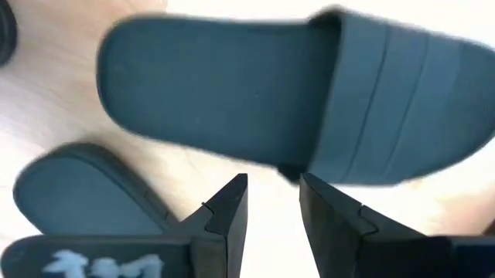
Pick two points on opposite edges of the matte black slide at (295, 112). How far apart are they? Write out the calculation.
Actual size: about 8.5 cm
Endpoints: (293, 175), (298, 22)
Apparent size = sqrt((298 - 293)^2 + (175 - 22)^2) = 153 px
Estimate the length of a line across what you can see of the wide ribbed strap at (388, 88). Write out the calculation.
Actual size: about 8.3 cm
Endpoints: (372, 182), (400, 26)
Apparent size = sqrt((400 - 372)^2 + (182 - 26)^2) = 158 px
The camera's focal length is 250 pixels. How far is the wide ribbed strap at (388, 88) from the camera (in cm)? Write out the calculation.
Depth = focal length * actual size / apparent size = 250 * 8.3 / 158 = 13.1 cm
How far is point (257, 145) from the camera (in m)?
0.156
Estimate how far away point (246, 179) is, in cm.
9.8
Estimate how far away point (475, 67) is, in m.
0.130
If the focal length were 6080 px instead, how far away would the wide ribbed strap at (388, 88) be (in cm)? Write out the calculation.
Depth = focal length * actual size / apparent size = 6080 * 8.3 / 158 = 319.4 cm
